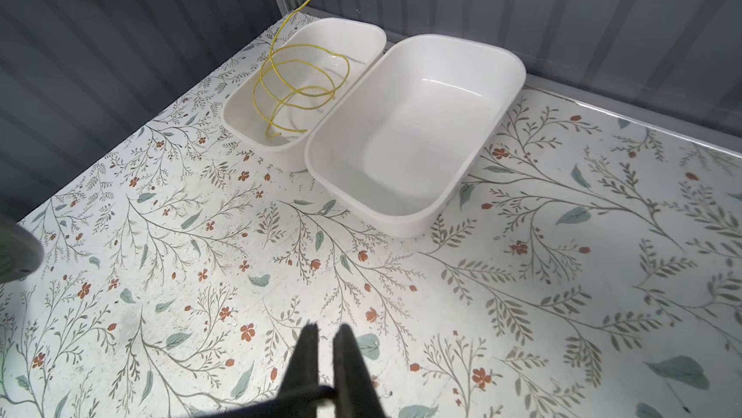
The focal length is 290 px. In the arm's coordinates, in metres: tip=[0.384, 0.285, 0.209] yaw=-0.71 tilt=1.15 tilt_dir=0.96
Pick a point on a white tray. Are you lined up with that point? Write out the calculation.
White tray: at (393, 149)
Going straight down, the gripper lands at: (381, 389)
Offset right in the image ~ 0.047 m
Offset up in the image ~ 0.237 m
Image right, in the arm's axes = (cos(yaw), sin(yaw)) = (cos(-0.71), sin(-0.71)) = (0.758, -0.652)
Image up, in the arm's axes = (-sin(yaw), cos(yaw)) = (0.652, 0.758)
Move = offset right * image right + offset up * image up = 0.047 * (0.758, -0.652) + 0.237 * (0.652, 0.758) = (0.190, 0.149) m
Target = tip + move = (0.384, 0.285) + (0.190, 0.149) = (0.574, 0.434) m
Distance to move = sqrt(0.190**2 + 0.149**2) = 0.241 m
Lined up (within 0.02 m)? 0.241 >= 0.02, so no
